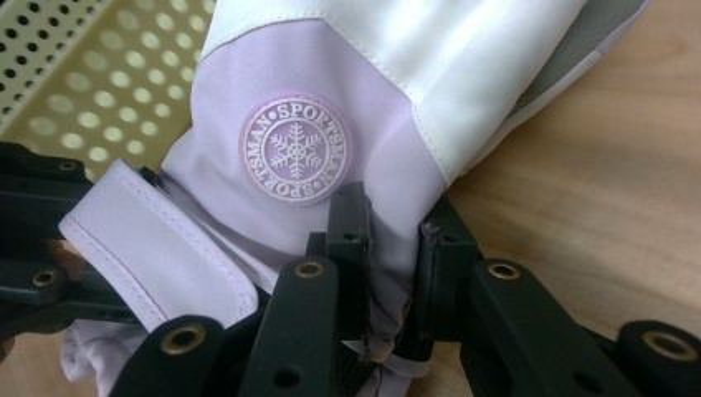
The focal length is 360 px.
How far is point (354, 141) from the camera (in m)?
0.09
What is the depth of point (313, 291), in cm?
6.3
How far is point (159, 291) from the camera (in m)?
0.09
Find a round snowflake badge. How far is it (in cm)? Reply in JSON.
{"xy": [295, 149], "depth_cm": 8.9}
